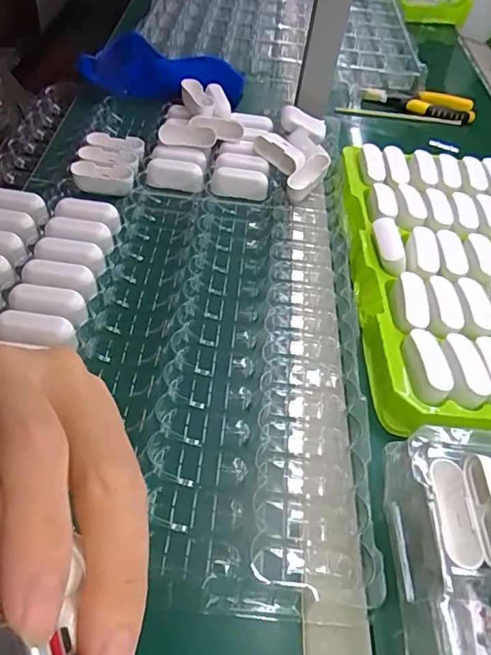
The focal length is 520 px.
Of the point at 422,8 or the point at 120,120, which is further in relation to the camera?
the point at 422,8

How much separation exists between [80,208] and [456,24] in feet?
2.99

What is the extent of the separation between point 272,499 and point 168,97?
1.760ft

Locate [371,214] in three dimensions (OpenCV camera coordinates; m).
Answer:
(0.136, -0.122, 0.557)

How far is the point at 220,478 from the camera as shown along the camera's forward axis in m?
0.37

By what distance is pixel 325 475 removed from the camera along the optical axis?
1.251ft

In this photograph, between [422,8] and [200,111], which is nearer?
[200,111]

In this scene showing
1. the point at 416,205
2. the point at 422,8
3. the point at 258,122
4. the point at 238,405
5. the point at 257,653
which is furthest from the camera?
the point at 422,8

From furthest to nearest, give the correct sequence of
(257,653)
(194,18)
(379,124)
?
(194,18), (379,124), (257,653)

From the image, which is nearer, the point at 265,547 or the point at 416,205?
the point at 265,547

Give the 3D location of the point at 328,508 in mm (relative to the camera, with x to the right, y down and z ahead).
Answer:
(58, 126, 364)

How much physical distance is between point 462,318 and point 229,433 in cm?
23.2

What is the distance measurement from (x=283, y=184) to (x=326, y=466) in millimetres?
338

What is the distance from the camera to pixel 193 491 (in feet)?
1.19

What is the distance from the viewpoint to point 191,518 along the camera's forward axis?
0.35 meters

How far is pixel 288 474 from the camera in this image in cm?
37.9

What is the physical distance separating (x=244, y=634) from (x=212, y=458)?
0.368 feet

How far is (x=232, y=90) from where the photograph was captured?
69.4cm

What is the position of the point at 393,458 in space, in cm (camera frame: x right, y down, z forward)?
(11.4, 10.1, 40.4)

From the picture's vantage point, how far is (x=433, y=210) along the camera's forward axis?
22.40 inches

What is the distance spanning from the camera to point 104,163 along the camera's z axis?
0.56 m

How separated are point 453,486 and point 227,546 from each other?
0.500ft

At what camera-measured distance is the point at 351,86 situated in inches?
32.44
